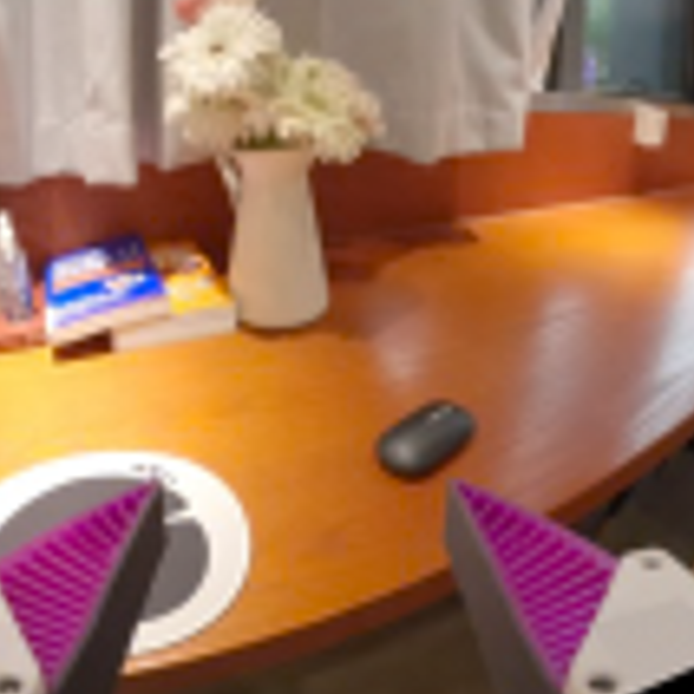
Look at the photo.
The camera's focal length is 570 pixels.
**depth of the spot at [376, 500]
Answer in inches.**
approximately 18.0 in

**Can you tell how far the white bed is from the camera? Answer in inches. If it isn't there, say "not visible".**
not visible

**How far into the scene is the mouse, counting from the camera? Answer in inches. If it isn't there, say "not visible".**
approximately 19.1 in

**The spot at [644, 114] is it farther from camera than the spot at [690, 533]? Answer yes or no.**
no

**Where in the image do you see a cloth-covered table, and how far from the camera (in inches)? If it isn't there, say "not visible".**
not visible

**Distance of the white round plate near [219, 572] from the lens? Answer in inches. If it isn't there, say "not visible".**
approximately 15.1 in

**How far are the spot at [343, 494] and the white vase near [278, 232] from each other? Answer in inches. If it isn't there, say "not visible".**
approximately 12.6 in

